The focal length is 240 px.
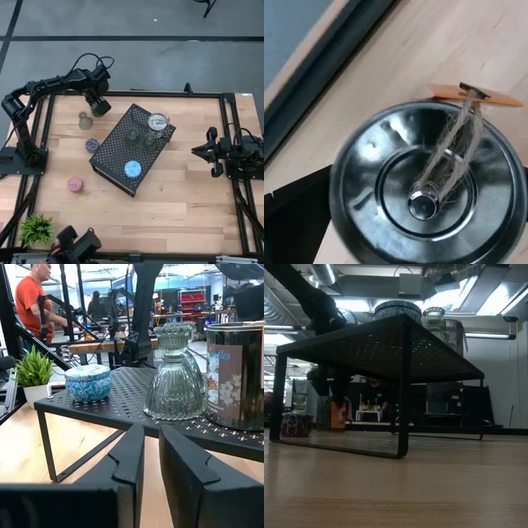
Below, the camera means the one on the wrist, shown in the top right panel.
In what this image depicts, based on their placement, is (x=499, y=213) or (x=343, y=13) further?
(x=343, y=13)

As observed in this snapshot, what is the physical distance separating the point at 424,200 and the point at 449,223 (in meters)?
0.017

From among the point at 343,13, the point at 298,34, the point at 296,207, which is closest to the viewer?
the point at 296,207

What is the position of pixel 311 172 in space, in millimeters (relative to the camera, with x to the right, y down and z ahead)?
(-67, 32, 190)

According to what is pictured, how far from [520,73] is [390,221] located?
137 mm

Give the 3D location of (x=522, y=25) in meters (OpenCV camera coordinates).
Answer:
(0.086, -0.073, 0.159)

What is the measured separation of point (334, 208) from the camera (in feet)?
0.298

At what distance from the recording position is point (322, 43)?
6.36 inches

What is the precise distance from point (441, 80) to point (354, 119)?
0.071 meters

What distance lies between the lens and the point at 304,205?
7.7 cm

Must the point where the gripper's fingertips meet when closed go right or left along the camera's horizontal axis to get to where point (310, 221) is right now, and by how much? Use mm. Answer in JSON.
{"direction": "left", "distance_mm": 43}

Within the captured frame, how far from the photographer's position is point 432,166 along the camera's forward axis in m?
0.086

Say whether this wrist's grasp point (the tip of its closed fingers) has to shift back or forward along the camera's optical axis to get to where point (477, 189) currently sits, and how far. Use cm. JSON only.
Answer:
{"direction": "back", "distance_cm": 2.2}

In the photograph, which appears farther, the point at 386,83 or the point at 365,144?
the point at 386,83

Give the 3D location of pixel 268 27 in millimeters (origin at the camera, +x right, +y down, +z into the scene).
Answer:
(-553, -455, 1048)

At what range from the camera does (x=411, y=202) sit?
81 millimetres

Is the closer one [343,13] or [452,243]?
[452,243]

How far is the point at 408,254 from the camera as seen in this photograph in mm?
90

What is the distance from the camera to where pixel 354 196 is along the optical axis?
91 millimetres

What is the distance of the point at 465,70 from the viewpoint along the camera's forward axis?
167 millimetres

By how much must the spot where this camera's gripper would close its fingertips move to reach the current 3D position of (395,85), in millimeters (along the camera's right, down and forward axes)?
(-14, -54, 65)

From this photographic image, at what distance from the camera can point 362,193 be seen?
3.59 inches

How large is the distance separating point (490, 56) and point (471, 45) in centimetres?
1.6

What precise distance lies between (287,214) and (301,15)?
3.776 feet

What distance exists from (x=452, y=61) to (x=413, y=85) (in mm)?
32

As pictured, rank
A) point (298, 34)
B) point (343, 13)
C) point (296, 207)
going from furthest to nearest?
point (298, 34) → point (343, 13) → point (296, 207)

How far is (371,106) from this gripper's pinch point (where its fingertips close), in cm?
8.6
